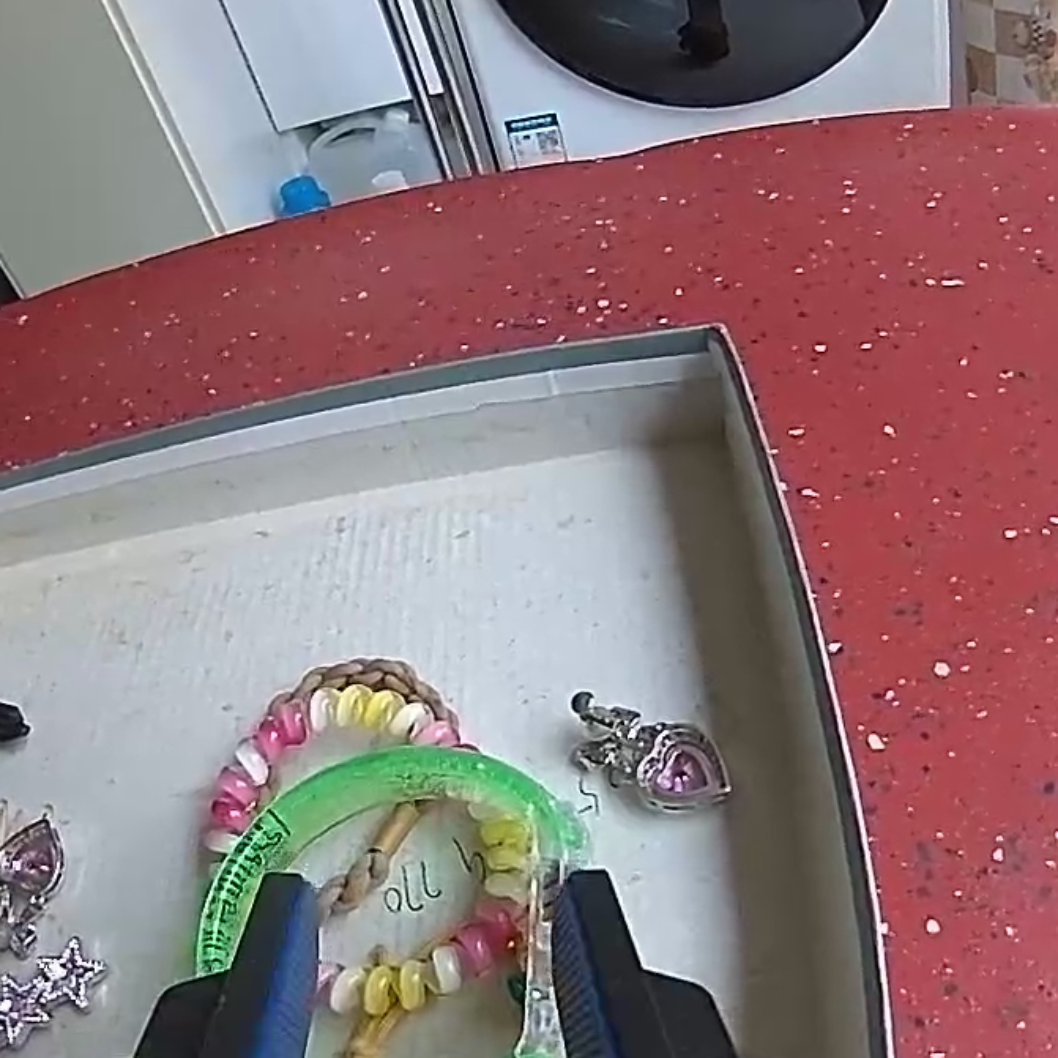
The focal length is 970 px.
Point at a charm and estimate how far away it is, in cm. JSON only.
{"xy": [659, 762], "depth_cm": 18.7}
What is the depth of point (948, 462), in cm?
22.0
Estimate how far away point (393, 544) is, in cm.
25.1
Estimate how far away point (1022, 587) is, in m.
0.194
